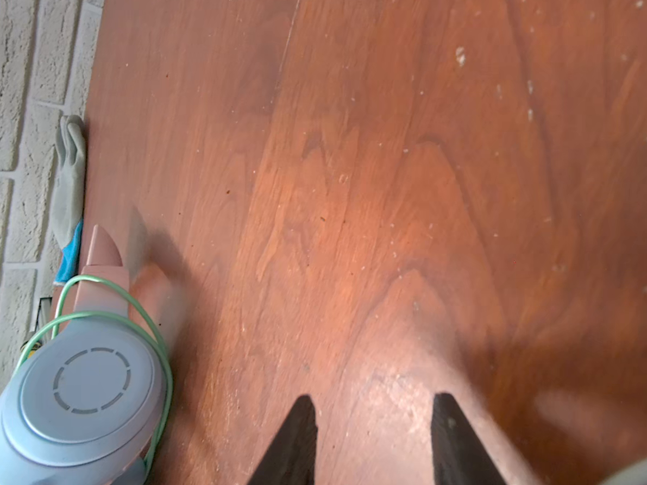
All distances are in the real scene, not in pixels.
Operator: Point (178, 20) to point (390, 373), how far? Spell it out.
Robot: Three hundred nine millimetres.
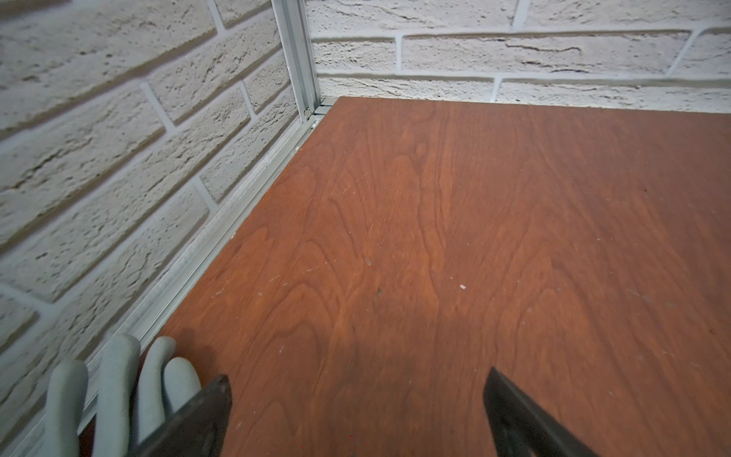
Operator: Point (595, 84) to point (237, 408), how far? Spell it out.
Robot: Five hundred three millimetres.
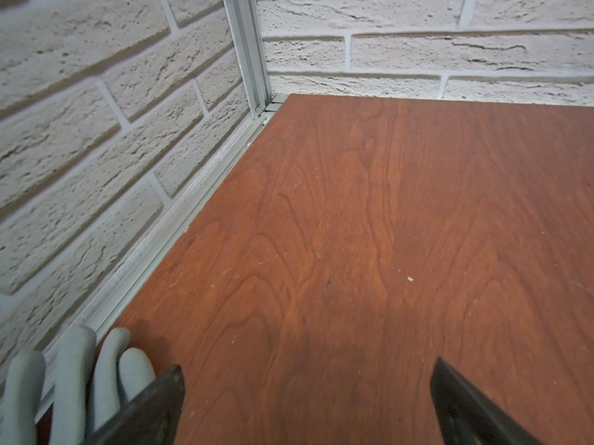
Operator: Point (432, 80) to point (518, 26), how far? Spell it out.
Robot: One hundred one millimetres.
